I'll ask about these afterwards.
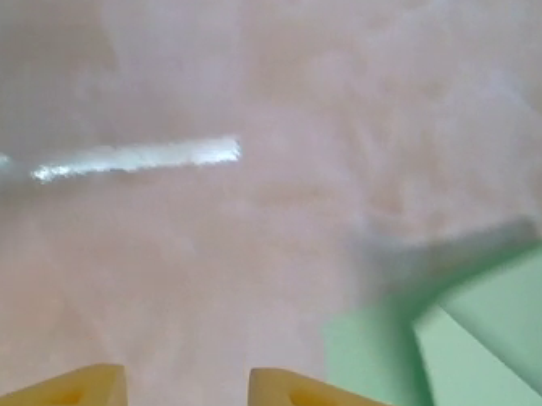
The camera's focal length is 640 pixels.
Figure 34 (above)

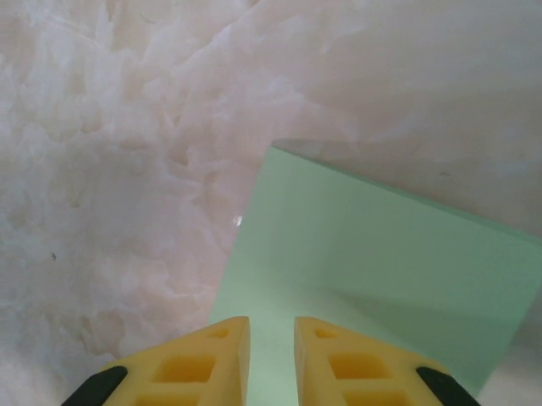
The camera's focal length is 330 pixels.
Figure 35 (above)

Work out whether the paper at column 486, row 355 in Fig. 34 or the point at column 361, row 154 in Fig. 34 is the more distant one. The paper at column 486, row 355 in Fig. 34.
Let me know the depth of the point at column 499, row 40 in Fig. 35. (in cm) 10 centimeters.
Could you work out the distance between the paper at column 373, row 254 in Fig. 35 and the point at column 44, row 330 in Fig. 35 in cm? 21 centimeters.
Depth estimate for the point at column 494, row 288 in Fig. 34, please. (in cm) 21 centimeters.
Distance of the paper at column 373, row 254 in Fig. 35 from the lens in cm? 11 centimeters.
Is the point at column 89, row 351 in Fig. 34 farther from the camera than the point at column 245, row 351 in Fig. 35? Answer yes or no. Yes.
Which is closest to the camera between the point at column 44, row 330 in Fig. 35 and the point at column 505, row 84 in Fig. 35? The point at column 505, row 84 in Fig. 35.
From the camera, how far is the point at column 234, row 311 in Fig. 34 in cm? 15 centimeters.
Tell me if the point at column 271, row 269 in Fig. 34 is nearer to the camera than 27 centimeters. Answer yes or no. Yes.
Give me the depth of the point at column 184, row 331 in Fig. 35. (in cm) 15 centimeters.
